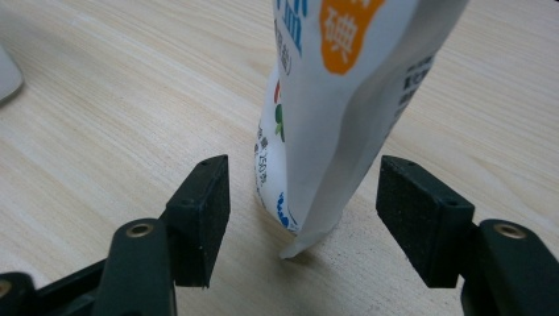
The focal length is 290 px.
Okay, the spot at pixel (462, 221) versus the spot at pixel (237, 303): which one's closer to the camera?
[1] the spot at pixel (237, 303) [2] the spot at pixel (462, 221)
[2] the spot at pixel (462, 221)
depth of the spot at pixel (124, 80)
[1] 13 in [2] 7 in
[2] 7 in
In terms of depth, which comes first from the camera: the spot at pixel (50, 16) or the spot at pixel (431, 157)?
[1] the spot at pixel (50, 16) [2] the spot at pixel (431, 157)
[2] the spot at pixel (431, 157)
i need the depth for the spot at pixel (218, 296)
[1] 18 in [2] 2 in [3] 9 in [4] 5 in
[4] 5 in
